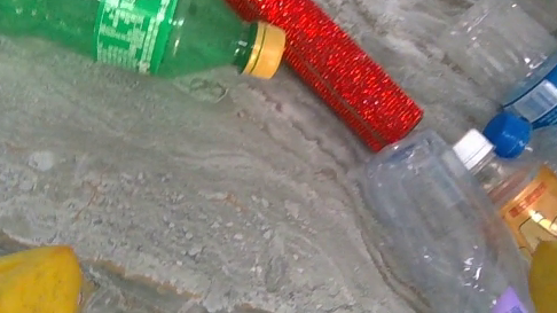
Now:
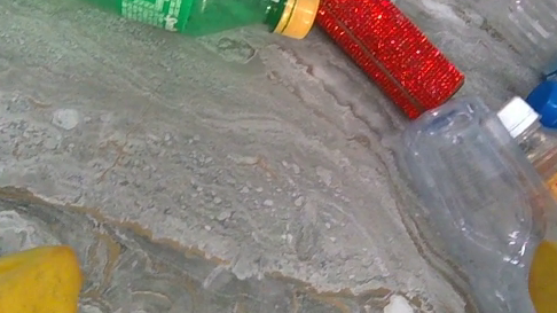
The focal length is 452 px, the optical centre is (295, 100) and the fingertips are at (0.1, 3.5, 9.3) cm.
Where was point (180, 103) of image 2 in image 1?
[153, 143]
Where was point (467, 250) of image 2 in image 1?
[428, 277]
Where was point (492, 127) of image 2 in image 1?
[448, 160]
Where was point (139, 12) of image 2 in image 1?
[113, 57]
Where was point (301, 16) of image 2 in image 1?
[268, 58]
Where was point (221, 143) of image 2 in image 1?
[193, 180]
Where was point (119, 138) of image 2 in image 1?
[94, 178]
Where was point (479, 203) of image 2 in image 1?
[439, 232]
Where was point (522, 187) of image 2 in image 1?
[476, 216]
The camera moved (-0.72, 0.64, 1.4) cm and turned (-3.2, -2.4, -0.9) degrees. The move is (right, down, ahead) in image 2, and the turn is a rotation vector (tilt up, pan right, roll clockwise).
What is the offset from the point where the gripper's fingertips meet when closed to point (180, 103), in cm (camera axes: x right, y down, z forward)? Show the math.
In image 1: (153, 143)
Lens distortion: small, but the shift is too small to rely on once the turn is undone
Depth by eye ≈ 22.3 cm
Right of the camera = (x - centre x) · depth / focal length = (180 - 295) · 22.3 / 452 = -5.7 cm
Down from the camera = (y - centre y) · depth / focal length = (103 - 100) · 22.3 / 452 = 0.1 cm
From the fingertips = (right, down, depth) - fingertips = (-5.7, 0.1, 22.3) - (0.1, 3.5, 9.3) = (-5.8, -3.4, 13.0) cm
Would closing now pinch that exact spot? no
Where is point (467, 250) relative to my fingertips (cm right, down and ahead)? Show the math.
In image 1: (428, 277)
Lens distortion: small
Corrected for the turn = (428, 277) rotated by (3.2, 2.4, 0.9) degrees = (443, 253)
Shift in x = 443 - 467 = -24 px
Pixels from centre = 443 - 295 = 148 px
Depth = (focal length · move right - pixels from centre · move ahead) / shift = (452 · (-0.72) - 148 · 1.4) / (-24) = (-325.44 - 207.2) / (-24) = -532.64 / (-24) = 22.2 cm
Right of the camera = (x - centre x) · depth / focal length = (467 - 295) · 22.2 / 452 = 8.4 cm
Down from the camera = (y - centre y) · depth / focal length = (250 - 100) · 22.2 / 452 = 7.4 cm
From the fingertips = (right, down, depth) - fingertips = (8.4, 7.4, 22.2) - (0.1, 3.5, 9.3) = (8.3, 3.9, 12.9) cm
Would closing now pinch that exact spot? no
